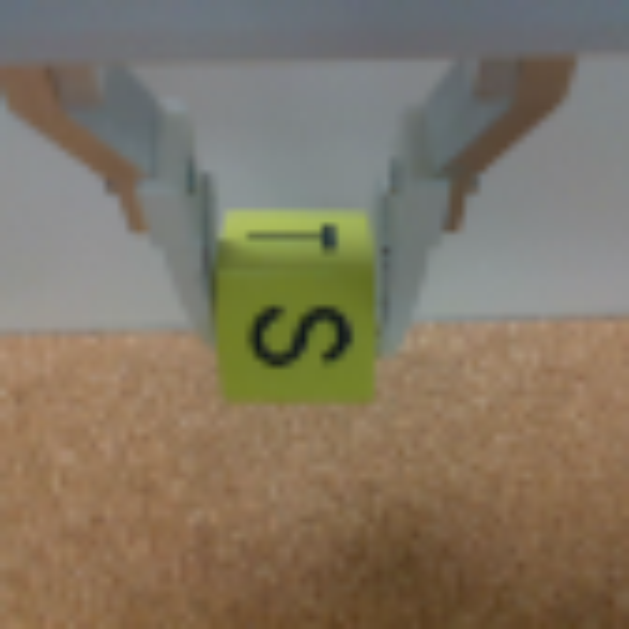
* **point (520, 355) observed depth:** 36.7 centimetres
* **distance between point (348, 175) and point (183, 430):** 12.8 centimetres
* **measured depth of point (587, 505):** 30.8 centimetres
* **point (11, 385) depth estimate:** 35.4 centimetres
